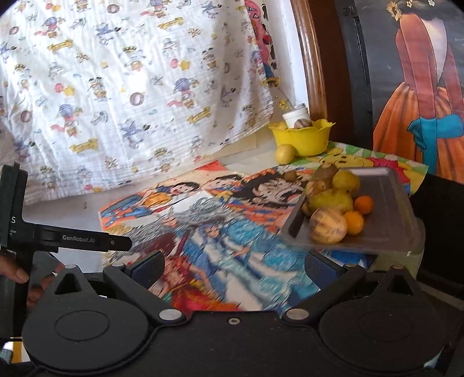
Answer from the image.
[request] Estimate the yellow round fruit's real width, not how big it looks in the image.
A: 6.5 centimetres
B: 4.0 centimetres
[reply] A
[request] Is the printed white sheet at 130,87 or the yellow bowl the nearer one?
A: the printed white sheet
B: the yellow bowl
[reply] A
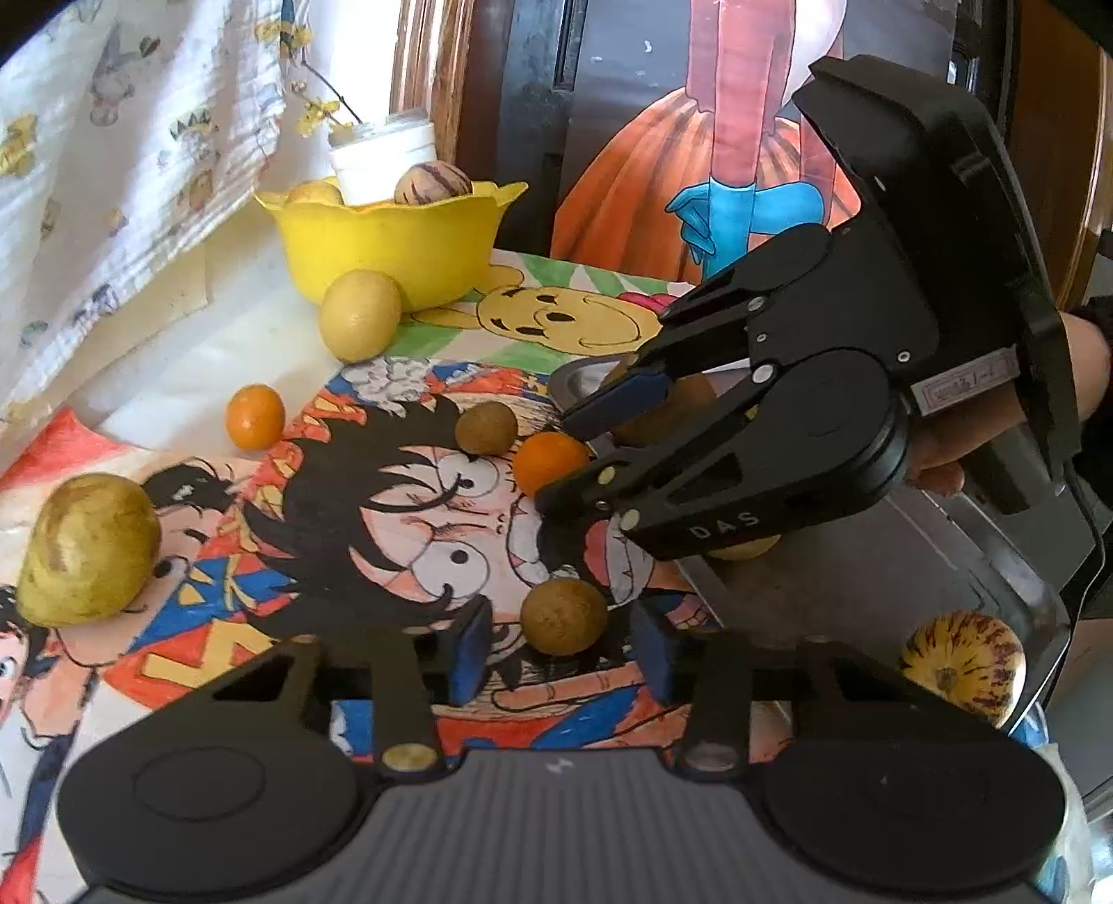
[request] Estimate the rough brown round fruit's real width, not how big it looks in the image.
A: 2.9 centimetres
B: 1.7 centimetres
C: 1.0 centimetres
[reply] A
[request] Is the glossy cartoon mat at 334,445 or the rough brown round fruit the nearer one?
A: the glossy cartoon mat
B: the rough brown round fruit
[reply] B
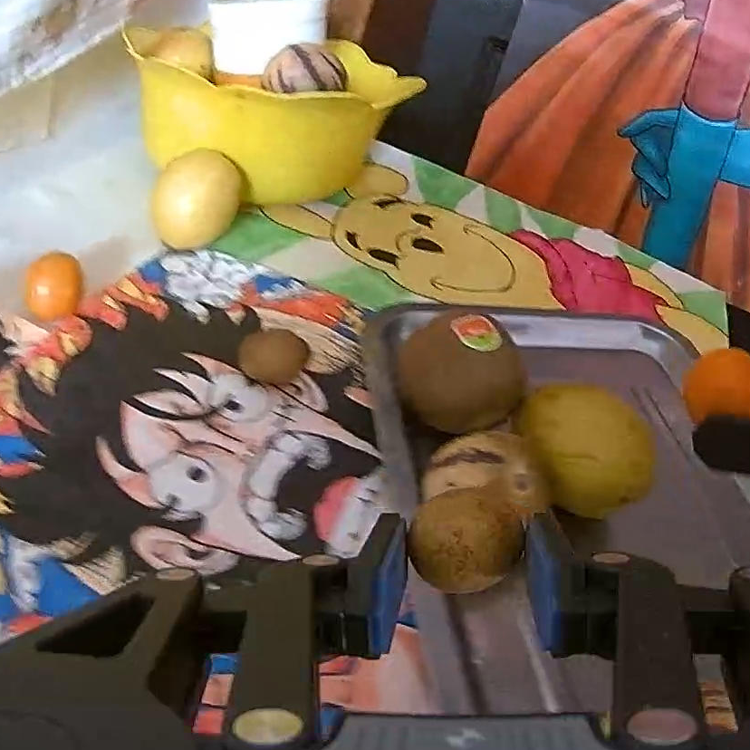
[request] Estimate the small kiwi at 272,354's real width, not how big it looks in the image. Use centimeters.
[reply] 3.3 centimetres.
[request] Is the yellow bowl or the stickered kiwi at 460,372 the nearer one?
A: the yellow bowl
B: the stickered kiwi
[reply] B
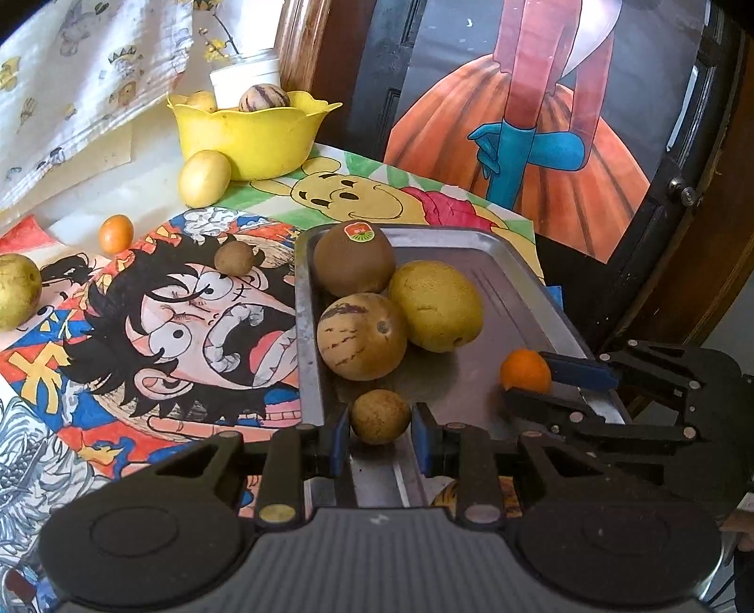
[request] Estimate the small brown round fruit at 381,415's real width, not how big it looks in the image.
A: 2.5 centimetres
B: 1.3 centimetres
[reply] A
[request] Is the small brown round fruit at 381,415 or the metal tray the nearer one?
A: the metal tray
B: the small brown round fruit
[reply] B
